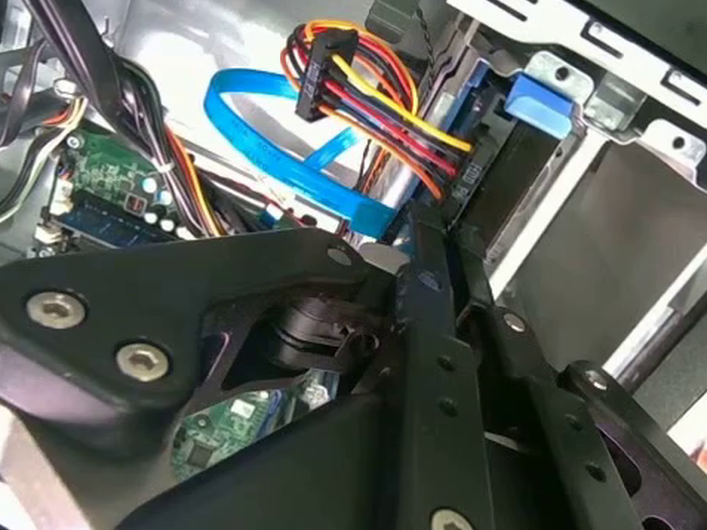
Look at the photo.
Query: what's the real distance the blue-framed disk at (522, 160) to the metal drive cage at (621, 104)
Result: 3cm.
Query: what's the real distance the surface at (25, 444) to the surface at (304, 148)
Result: 27cm.
Query: what's the real distance the surface at (88, 418) to the surface at (261, 265)
Result: 4cm.
Query: what's the real distance the surface at (304, 363) to the surface at (231, 412)
Result: 30cm.
